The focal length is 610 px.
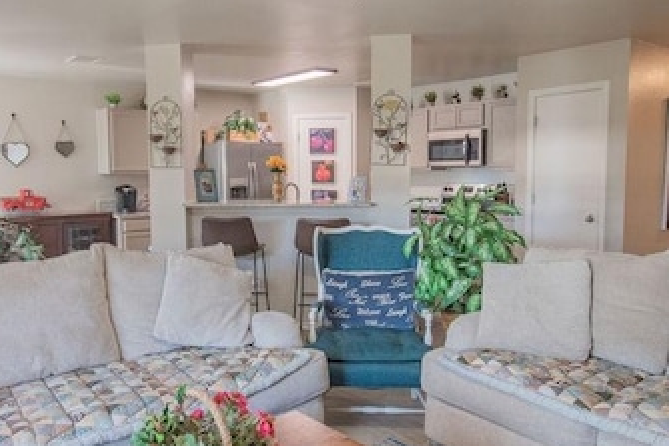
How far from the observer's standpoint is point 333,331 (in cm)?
341

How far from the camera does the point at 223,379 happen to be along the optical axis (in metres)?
2.49

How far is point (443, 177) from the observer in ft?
24.6

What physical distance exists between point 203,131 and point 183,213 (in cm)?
288

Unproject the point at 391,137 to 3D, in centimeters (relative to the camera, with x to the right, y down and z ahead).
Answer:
(43, -68, 481)

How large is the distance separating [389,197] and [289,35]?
4.93 feet

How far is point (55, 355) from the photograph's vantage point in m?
2.51

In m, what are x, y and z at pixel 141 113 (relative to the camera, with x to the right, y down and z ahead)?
(-2.33, -1.31, 7.07)

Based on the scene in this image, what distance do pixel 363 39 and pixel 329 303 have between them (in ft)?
8.01

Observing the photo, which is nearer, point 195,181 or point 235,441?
point 235,441

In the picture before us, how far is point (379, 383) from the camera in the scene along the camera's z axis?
121 inches

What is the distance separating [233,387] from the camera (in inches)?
96.0

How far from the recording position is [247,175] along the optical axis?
6358mm

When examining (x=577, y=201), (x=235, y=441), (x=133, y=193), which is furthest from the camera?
(x=133, y=193)

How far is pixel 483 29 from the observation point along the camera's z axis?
4688 millimetres

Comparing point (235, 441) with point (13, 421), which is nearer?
point (235, 441)

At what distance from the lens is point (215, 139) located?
274 inches

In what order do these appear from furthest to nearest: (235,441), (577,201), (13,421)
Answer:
(577,201)
(13,421)
(235,441)

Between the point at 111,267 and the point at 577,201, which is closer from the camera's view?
the point at 111,267

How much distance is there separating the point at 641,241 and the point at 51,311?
16.2ft

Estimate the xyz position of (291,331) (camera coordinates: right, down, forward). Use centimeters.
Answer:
(-22, 52, 292)

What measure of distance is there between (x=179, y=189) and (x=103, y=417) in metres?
3.16

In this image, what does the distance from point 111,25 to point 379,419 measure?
3250mm
